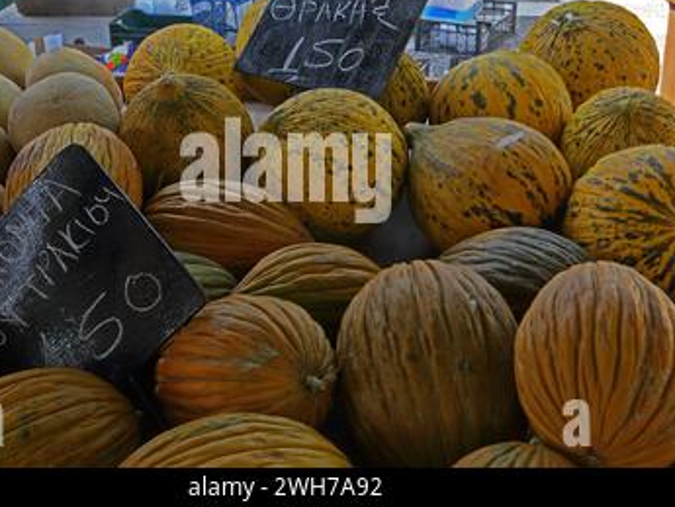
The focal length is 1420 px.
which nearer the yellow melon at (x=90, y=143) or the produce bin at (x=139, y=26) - the yellow melon
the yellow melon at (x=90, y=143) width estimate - 0.17 m
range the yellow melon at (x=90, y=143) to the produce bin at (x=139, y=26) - 2.10 m
